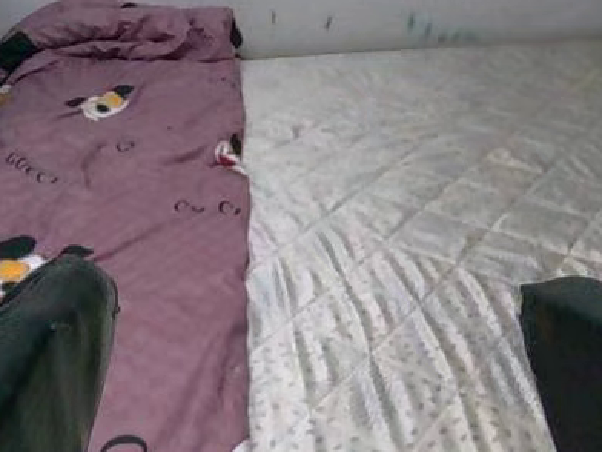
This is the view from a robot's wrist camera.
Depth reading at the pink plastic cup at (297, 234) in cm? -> pink plastic cup not visible
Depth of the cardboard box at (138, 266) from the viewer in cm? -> not in view
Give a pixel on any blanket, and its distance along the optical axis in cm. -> (114, 194), 87.8cm
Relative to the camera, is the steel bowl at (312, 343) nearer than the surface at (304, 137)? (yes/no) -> steel bowl not visible
